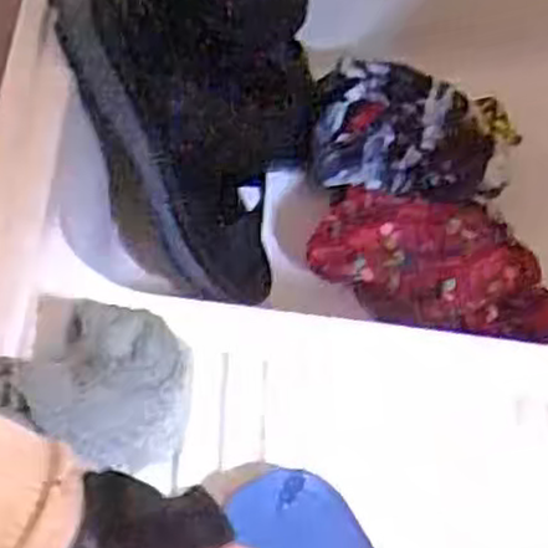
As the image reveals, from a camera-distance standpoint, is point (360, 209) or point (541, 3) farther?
point (541, 3)

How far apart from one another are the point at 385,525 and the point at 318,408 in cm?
7.5

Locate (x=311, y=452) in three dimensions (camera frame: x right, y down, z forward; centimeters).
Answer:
(2.1, 9.9, 50.5)

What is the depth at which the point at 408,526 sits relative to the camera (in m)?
0.507

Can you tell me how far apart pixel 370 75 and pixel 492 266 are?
186 millimetres

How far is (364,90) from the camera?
72.8 cm

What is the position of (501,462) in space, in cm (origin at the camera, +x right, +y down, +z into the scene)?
(13.1, 10.9, 52.4)

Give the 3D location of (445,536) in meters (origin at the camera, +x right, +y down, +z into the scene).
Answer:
(0.096, 0.147, 0.508)

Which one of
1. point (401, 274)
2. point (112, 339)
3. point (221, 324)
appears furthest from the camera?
point (401, 274)

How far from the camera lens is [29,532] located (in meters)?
0.284

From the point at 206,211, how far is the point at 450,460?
276 mm

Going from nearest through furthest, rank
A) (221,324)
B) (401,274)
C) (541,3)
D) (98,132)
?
(221,324), (98,132), (401,274), (541,3)

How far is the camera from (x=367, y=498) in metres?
0.508

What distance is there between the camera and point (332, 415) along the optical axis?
1.675 feet

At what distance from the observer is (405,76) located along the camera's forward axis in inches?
29.12

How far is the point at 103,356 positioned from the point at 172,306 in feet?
0.248

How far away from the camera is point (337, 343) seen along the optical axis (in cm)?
51.4

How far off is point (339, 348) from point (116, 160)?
0.739 feet

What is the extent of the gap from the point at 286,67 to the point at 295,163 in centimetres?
8.3

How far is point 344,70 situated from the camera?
74.0 centimetres

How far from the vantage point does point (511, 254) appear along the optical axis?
675 mm

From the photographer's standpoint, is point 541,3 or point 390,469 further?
point 541,3

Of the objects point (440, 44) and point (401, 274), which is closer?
point (401, 274)
